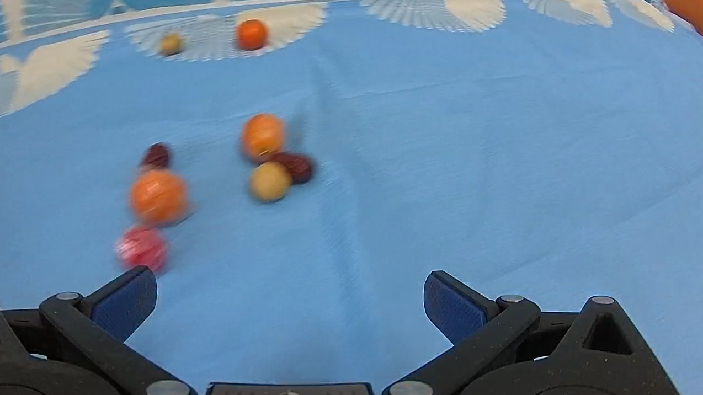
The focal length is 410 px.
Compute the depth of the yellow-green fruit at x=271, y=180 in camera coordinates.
about 11 in
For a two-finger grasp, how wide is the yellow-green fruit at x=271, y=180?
about 1 in
